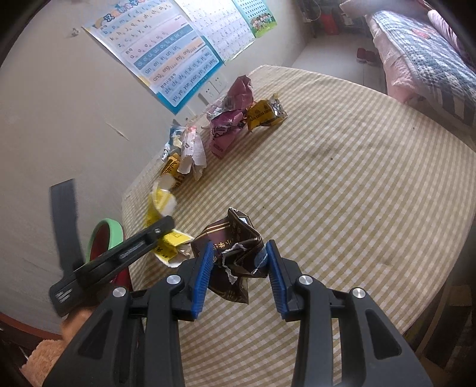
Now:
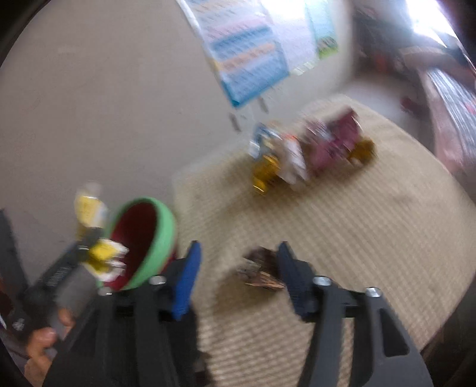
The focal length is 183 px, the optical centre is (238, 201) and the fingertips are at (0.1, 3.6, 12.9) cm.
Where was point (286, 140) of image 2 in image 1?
[185, 134]
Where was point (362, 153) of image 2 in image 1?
[264, 116]
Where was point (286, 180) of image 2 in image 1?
[184, 173]
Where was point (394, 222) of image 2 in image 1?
[307, 181]
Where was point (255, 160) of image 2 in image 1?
[164, 162]
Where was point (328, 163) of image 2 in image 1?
[223, 141]
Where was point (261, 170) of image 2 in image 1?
[168, 170]
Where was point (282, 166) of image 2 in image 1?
[180, 161]
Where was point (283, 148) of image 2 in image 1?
[182, 143]
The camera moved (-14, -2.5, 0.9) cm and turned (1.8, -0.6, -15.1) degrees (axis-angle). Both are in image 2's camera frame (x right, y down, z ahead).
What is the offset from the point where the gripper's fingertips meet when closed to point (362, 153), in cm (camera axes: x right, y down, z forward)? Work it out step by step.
In image 1: (264, 116)
Lens distortion: too large to triangulate
Depth by eye ≈ 24.7 cm
Right of the camera ≈ 20.8 cm
Down from the camera ≈ -8.0 cm
Offset = (right, down, depth) − fingertips = (20.8, -8.0, 24.7) − (0.1, 3.6, 12.9) = (20.7, -11.6, 11.8) cm
Between the fingers? no
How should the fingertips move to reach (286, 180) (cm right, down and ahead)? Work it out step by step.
In image 1: (184, 173)
Lens distortion: small
With the camera's turn undone = (184, 173) rotated by (-1.8, 0.6, 15.1) degrees = (195, 166)
Disparity in x = 195 − 286 = -91 px
Pixels from centre = 195 − 238 = -43 px
Depth = (focal length × move right − pixels from centre × move ahead) ÷ disparity = (183 × (-14) − (-43) × 0.9) ÷ (-91) = (-2562 − (-38.7)) ÷ (-91) = -2523.3 ÷ (-91) = 27.7 cm
Right of the camera ≈ 7.5 cm
Down from the camera ≈ -3.2 cm
Offset = (right, down, depth) − fingertips = (7.5, -3.2, 27.7) − (0.1, 3.6, 12.9) = (7.4, -6.8, 14.8) cm
Between the fingers? no
